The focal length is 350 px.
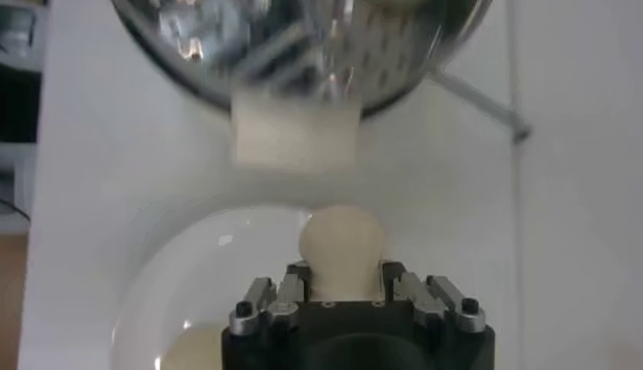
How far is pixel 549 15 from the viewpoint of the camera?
1.551 feet

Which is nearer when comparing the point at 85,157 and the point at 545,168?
the point at 85,157

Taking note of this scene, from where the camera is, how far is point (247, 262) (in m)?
0.380

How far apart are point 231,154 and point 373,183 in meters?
0.170

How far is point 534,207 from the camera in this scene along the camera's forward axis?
0.448 m

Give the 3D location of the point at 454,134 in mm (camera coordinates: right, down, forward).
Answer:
(171, -65, 439)

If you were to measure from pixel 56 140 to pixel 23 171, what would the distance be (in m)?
0.587

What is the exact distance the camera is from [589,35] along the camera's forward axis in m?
0.480

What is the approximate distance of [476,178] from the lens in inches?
17.28

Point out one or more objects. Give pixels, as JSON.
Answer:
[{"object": "steamer", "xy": [307, 39]}, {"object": "held baozi", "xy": [340, 250]}]

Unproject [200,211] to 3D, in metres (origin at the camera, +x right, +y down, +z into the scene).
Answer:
(-0.133, 0.029, 0.381)

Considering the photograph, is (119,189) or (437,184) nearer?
(119,189)

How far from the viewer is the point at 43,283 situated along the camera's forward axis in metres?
0.352

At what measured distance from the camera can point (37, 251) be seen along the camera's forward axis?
35.4 cm

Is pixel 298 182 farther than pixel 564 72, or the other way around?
pixel 564 72

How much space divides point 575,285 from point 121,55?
2.069ft

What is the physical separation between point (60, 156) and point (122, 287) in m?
0.154

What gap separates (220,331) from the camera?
37.0cm
